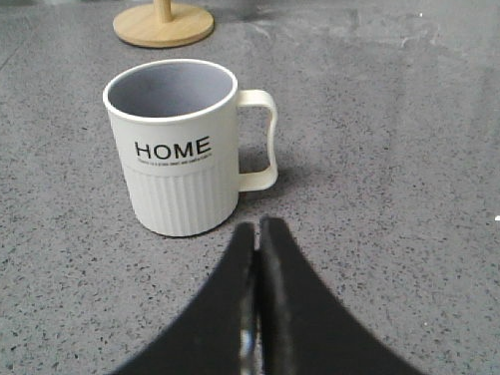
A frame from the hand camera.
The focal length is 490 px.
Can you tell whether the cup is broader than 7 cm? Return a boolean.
True

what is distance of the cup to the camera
28.8 cm.

